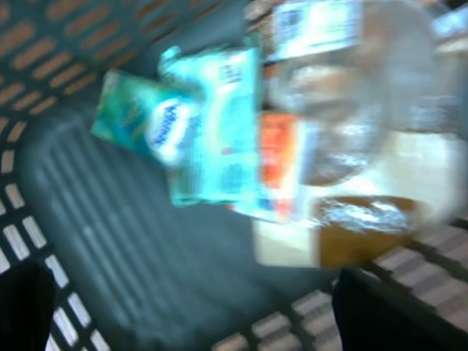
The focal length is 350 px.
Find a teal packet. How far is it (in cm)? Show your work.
Location: (213, 178)
Edges: (208, 49), (222, 202)
Span in pixels = sqrt((222 - 208)^2 + (202 - 49)^2) = 154 px
Physical span: about 11.1 cm
Distance = focal length * physical span / span in pixels = 350 * 11.1 / 154 = 25.2 cm
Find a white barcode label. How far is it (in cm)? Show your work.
Location: (318, 25)
Edges: (274, 31), (360, 26)
Span in pixels = sqrt((360 - 274)^2 + (31 - 26)^2) = 86 px
Physical span: about 5.7 cm
Distance = focal length * physical span / span in pixels = 350 * 5.7 / 86 = 23.2 cm
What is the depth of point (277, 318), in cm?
26.7
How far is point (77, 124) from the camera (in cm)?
28.5
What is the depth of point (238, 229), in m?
0.286
